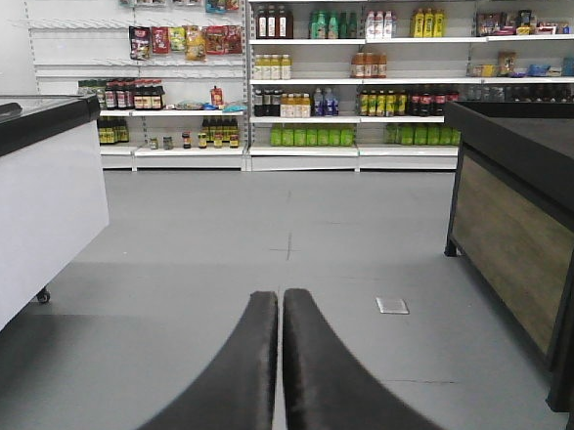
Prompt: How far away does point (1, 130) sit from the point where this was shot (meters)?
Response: ~1.207 m

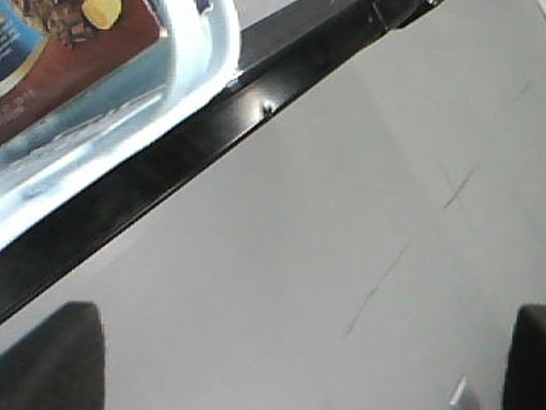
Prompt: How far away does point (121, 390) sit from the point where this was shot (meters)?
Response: ~1.422 m

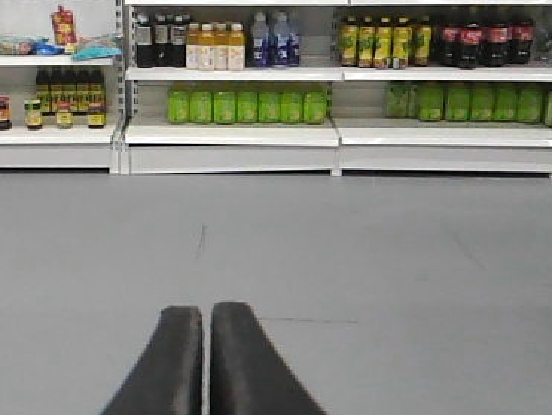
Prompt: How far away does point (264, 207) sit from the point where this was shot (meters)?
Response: ~2.729 m

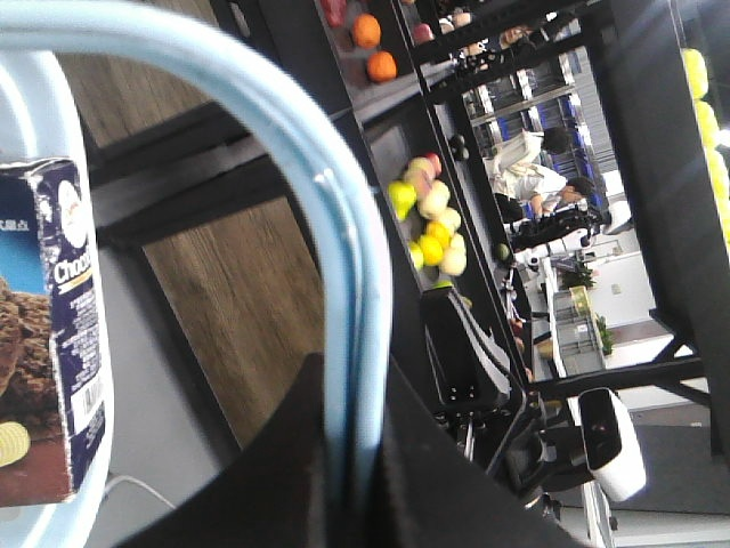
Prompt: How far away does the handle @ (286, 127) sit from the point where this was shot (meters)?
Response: ~0.088 m

